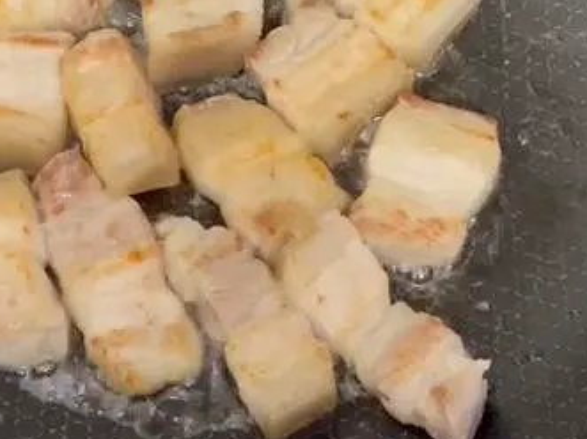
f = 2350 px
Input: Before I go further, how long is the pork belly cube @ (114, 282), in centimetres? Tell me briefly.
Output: Probably 5.2 centimetres.
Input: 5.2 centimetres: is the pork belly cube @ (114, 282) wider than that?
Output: no
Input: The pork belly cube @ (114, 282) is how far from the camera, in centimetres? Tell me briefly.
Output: Roughly 47.9 centimetres.
